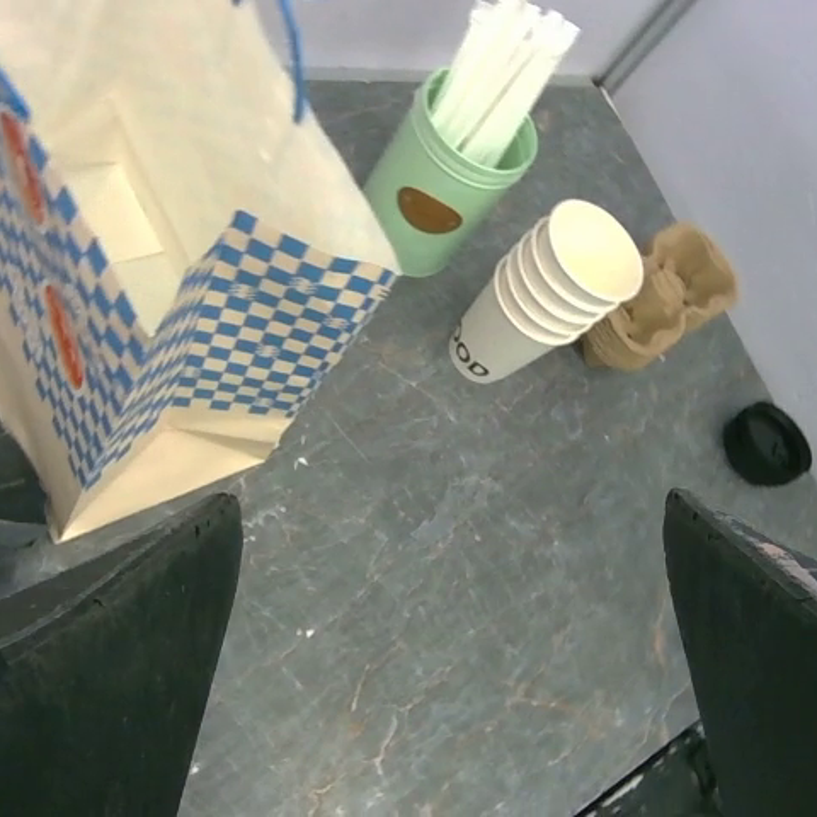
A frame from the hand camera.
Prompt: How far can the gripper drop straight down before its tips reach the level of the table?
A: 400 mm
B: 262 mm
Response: A

